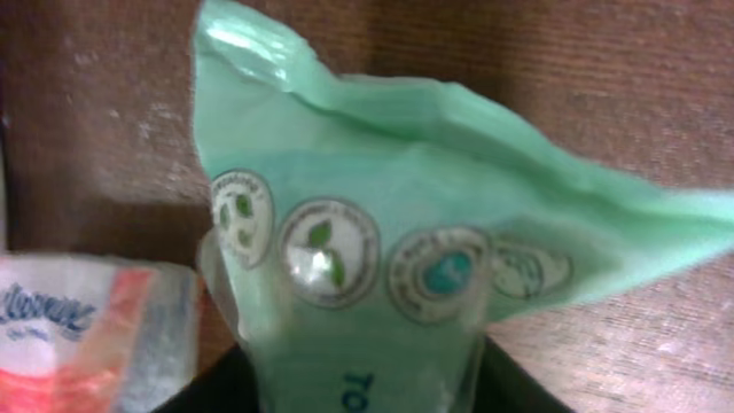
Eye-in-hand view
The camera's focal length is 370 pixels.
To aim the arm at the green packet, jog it 0.9 cm right and 4.2 cm up.
